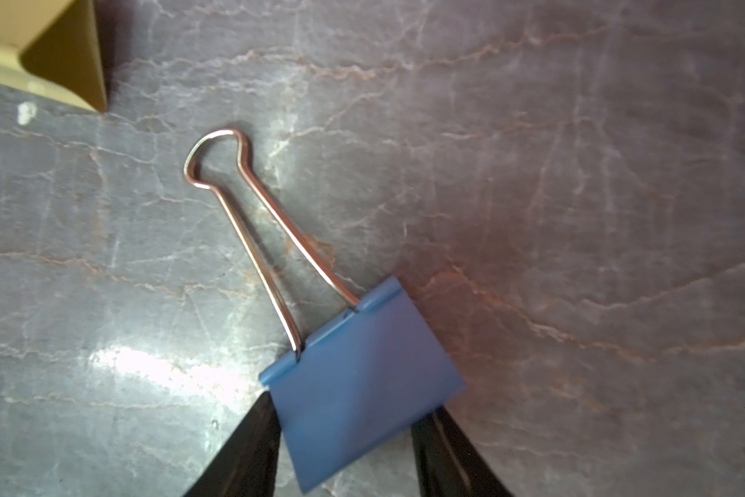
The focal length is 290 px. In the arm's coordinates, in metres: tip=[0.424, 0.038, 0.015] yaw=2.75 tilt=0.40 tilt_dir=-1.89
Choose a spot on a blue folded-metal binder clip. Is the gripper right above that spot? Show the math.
Blue folded-metal binder clip: at (371, 374)
Spot straight below the gripper: (343, 409)
Offset right in the image ≈ 0.007 m
Offset up in the image ≈ 0.017 m
Image right, in the arm's axes = (cos(yaw), sin(yaw)) = (cos(2.75), sin(2.75)) = (-0.924, 0.382)
Image up, in the arm's axes = (-sin(yaw), cos(yaw)) = (-0.382, -0.924)
Move = offset right × image right + offset up × image up = 0.007 × (-0.924, 0.382) + 0.017 × (-0.382, -0.924) = (-0.013, -0.013) m
Target = tip + move = (0.424, 0.038) + (-0.013, -0.013) = (0.411, 0.025) m
Length of the move = √((-0.013)² + (-0.013)²) = 0.018 m
Lined up (within 0.02 m)? 0.018 < 0.02, so yes
